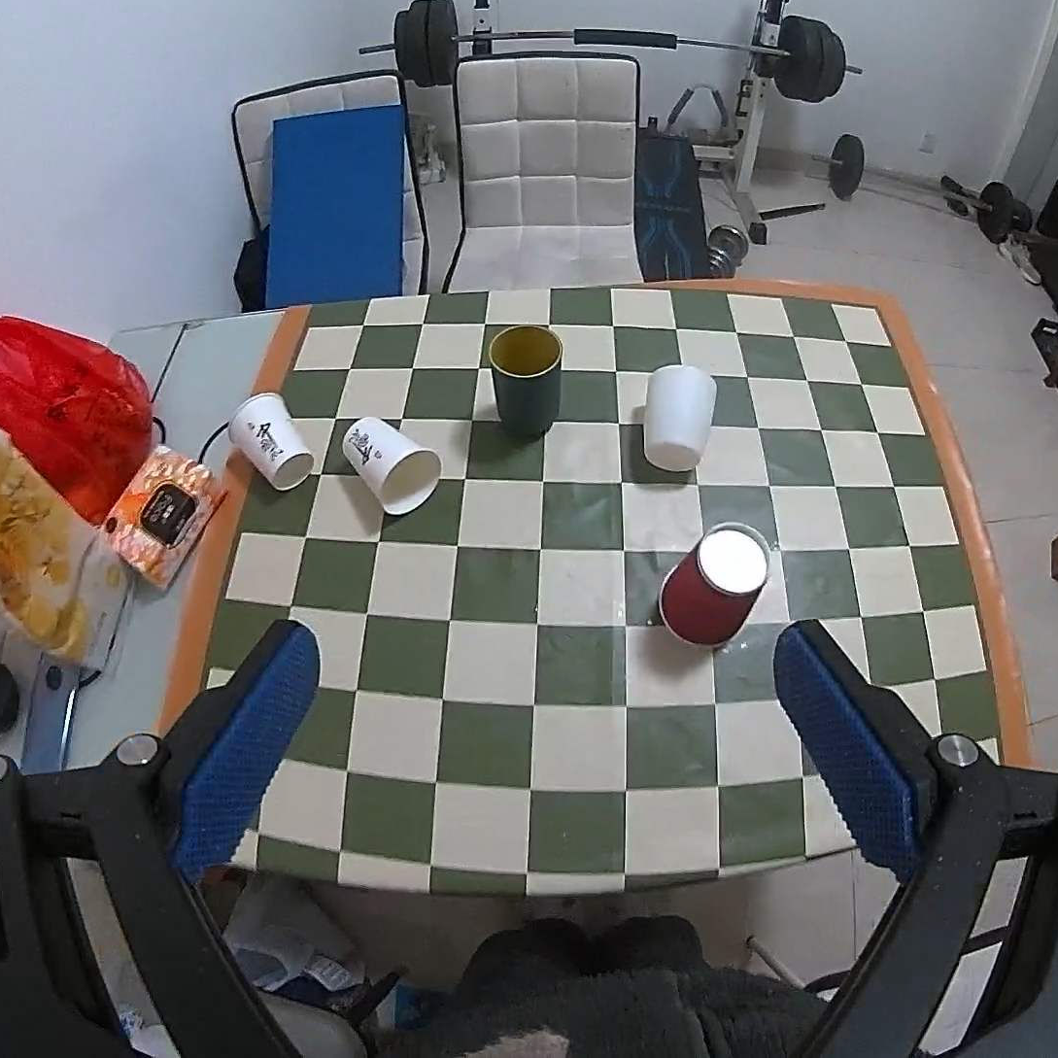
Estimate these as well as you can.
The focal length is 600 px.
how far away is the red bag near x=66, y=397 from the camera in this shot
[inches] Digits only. 20
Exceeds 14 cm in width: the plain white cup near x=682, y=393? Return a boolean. False
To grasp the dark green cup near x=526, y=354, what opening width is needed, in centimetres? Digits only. 6
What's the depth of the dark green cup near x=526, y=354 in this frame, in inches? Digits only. 24
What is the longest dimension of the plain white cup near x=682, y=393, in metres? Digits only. 0.11
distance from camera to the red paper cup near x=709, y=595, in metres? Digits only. 0.45
